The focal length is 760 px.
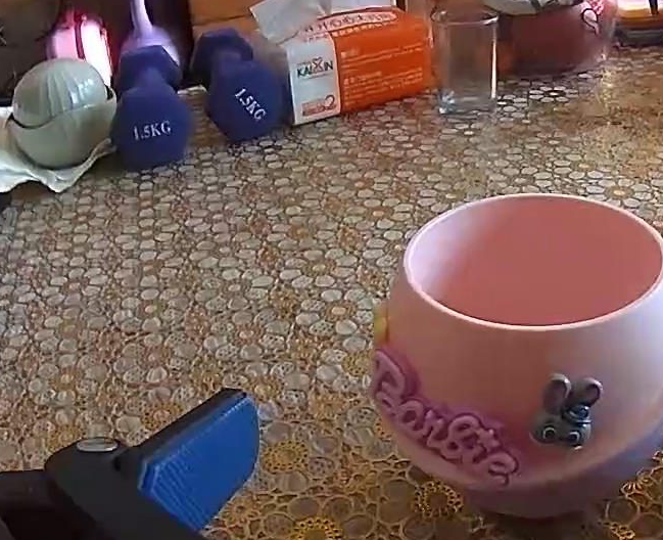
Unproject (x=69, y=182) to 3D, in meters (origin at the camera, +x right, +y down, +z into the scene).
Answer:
(-0.211, -0.065, 0.583)

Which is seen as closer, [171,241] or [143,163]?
[171,241]

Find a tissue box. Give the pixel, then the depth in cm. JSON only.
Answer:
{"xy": [349, 63], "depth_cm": 61.6}

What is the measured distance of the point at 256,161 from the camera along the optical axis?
22.96 inches

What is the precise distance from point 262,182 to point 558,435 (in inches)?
14.98

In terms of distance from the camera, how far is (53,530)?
3.36 inches

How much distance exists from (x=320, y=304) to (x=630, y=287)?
0.659 ft

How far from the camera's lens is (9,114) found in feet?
1.99

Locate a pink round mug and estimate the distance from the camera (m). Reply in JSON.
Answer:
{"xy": [537, 349], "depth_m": 0.201}

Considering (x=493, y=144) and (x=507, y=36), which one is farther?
(x=507, y=36)

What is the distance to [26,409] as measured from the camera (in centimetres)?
36.4

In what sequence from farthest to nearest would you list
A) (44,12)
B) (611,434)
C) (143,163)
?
(44,12)
(143,163)
(611,434)

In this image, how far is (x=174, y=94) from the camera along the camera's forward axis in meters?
0.59

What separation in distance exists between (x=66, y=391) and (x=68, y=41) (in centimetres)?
154.2

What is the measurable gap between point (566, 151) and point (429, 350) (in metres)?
0.36

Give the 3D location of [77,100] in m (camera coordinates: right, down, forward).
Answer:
(-0.210, -0.130, 0.585)

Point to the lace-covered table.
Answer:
(205,287)

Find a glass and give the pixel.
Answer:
(468, 63)

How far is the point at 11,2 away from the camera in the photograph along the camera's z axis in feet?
5.43

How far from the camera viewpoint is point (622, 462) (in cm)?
21.3

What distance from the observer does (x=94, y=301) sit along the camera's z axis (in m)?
0.44
